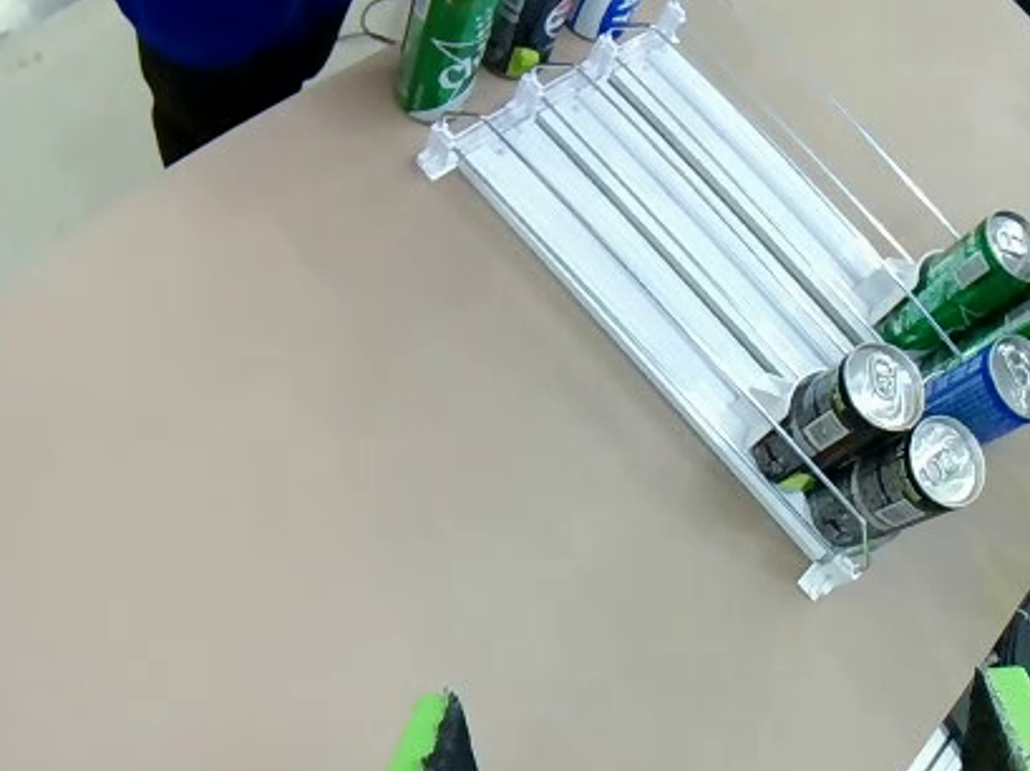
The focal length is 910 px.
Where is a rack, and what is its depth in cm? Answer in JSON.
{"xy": [711, 238], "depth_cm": 61.4}
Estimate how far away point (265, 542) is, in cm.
45.9
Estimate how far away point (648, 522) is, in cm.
54.3
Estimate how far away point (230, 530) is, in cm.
45.4
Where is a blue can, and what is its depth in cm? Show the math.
Position in the image: (996, 389)
Edge pixels: (970, 352), (1009, 431)
Size in the image = sqrt((1009 - 970)^2 + (431 - 352)^2) = 88 px
Real size: about 5.1 cm
Distance = focal length * real size / size in the image = 910 * 5.1 / 88 = 52.7 cm
